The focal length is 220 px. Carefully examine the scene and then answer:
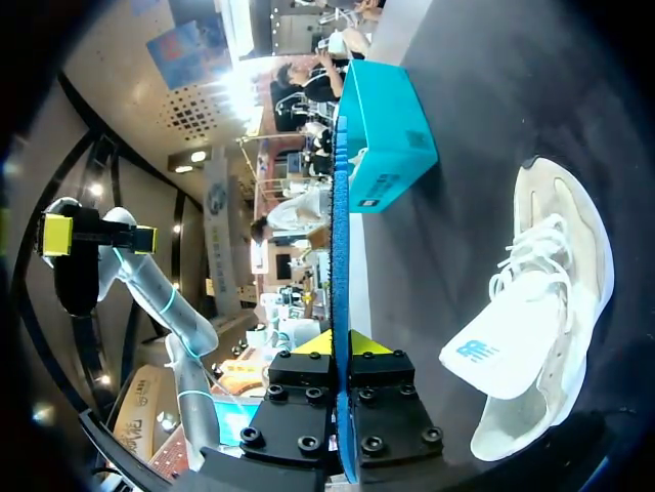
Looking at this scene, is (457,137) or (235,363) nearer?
(457,137)

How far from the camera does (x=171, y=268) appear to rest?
5.629m

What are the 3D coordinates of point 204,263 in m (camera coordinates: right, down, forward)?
(-5.363, 0.454, 7.146)

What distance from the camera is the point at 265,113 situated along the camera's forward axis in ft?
16.496

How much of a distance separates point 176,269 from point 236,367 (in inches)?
173.77

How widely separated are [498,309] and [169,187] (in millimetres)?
8569

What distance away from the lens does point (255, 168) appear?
600.9 centimetres

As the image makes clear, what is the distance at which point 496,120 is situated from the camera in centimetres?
19.3

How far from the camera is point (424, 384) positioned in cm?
42.4

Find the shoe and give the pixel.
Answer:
(542, 306)

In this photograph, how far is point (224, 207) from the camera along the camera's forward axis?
20.532 feet

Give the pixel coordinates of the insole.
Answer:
(339, 246)

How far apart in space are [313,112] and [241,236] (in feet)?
14.836

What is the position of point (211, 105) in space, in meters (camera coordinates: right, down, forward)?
(-3.853, -4.332, 4.358)

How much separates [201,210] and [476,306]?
877.4cm

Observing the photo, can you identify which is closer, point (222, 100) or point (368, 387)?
point (368, 387)

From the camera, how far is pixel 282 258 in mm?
6637

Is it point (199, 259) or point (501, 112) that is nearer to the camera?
point (501, 112)

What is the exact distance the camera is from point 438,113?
1.038ft
